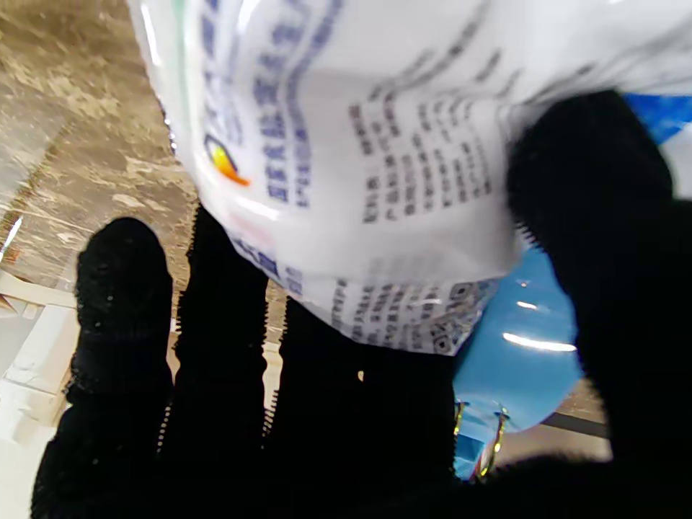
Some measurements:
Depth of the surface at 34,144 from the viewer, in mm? It's 142 mm away.
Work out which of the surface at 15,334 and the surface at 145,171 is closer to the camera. I'd say the surface at 145,171.
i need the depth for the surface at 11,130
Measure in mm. I'd say 136 mm.
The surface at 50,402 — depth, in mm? Looks like 470 mm.
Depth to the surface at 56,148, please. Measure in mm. Estimated at 141 mm.
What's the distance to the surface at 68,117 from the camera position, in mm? That's 122 mm.
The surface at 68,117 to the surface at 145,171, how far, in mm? roughly 30 mm
